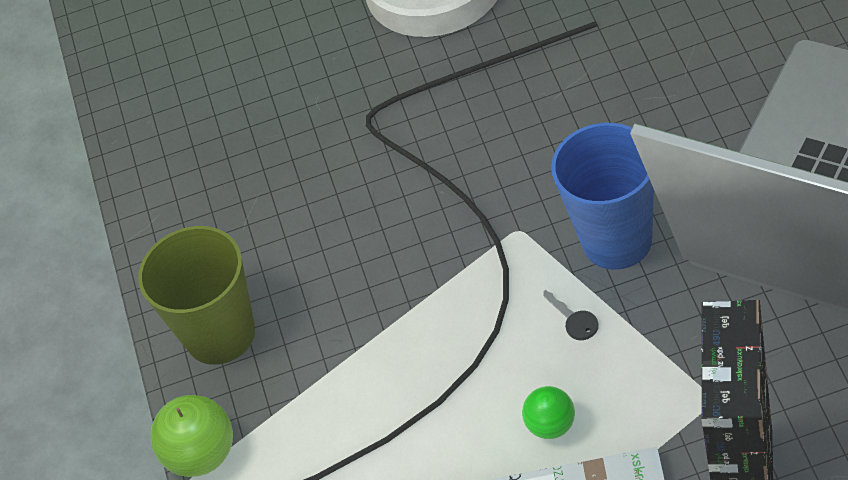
What is the direct line distance between the key near (575, 319) and the cup near (604, 177)? No need to be exact. Reply in plain English.
Looks like 0.1 m.
Could you tell me how far apart the point at (369, 295) and the point at (129, 239) really are? No need to be exact. Reply in plain English.
Best guess: 0.2 m.
Compute the depth of the point at (369, 295) in camera coordinates. No need to be exact. Reply in plain English.
Approximately 1.7 m.
From where this photo was taken, how far away is the cup near (604, 177)? No need to be exact. Reply in plain English.
The camera is 1.7 m from the cup near (604, 177).
the depth at the key near (575, 319)? No need to be exact. Reply in plain English.
Somewhere near 1.6 m.
What is the true 3D distance from the point at (764, 141) to the point at (523, 434)? No need to be exact. Reply in plain English.
My estimate is 0.3 m.
So how far away from us is the point at (706, 103) in this picture? No need to be exact. Reply in plain English.
The depth is 1.7 m.
Distance of the point at (523, 434) from the lens? No need to be exact. Reply in plain English.
Approximately 1.6 m.
